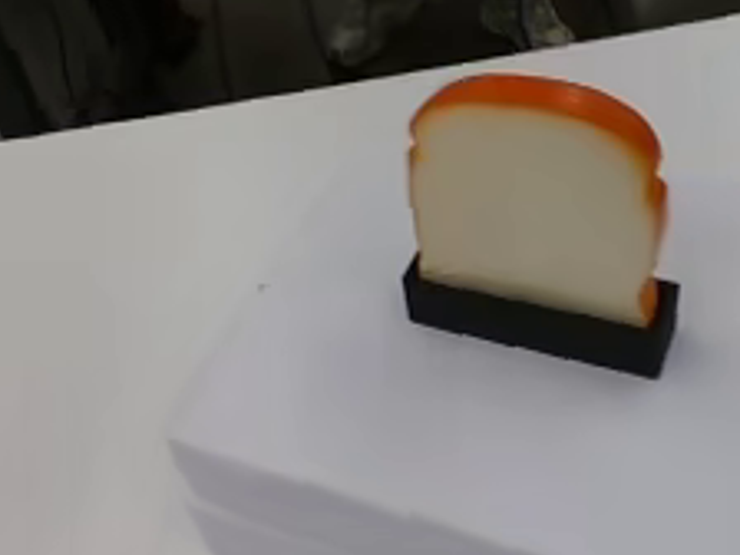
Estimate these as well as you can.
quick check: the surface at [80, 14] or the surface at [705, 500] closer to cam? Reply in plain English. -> Pretty sure it's the surface at [705, 500].
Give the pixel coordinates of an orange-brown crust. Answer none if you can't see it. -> [543, 97]
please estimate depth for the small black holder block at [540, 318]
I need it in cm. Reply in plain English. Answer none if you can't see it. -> Maybe 42.6 centimetres.
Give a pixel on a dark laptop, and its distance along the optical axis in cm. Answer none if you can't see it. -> none
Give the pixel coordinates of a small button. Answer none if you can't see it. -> none
